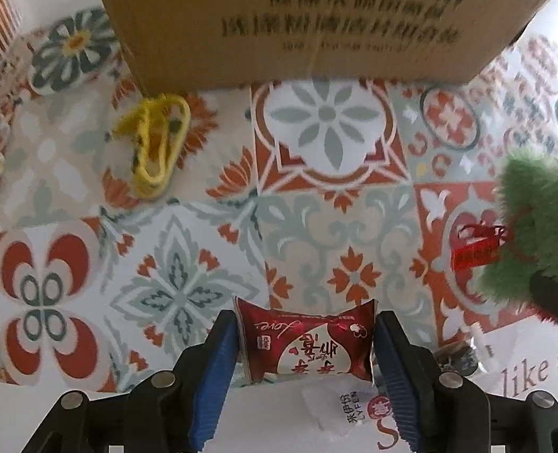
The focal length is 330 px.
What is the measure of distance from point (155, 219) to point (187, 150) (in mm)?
43

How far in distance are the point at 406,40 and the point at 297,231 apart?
0.126 m

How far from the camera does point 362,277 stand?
6.69 inches

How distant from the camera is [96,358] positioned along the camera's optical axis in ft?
0.492

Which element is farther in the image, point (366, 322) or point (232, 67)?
point (232, 67)

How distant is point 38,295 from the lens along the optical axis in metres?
0.154

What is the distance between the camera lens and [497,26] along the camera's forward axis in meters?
0.131

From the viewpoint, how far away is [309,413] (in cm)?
15.2

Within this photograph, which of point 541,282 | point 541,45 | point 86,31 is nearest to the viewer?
point 541,282

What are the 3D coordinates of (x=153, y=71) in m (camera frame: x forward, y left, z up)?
(0.153, 0.069, 0.084)

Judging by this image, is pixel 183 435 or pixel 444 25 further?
pixel 444 25

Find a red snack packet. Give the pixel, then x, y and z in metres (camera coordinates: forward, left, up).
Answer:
(308, 345), at (0.107, -0.010, -0.041)

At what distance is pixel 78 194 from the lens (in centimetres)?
16.9

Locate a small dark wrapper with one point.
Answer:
(461, 356)

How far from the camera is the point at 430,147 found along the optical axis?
191mm

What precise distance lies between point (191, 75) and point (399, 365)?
17.2 centimetres

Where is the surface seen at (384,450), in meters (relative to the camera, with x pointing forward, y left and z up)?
(0.148, -0.058, -0.130)

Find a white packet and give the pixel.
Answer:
(342, 406)

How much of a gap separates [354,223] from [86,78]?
209 millimetres

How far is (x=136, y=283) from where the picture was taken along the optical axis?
0.161 metres
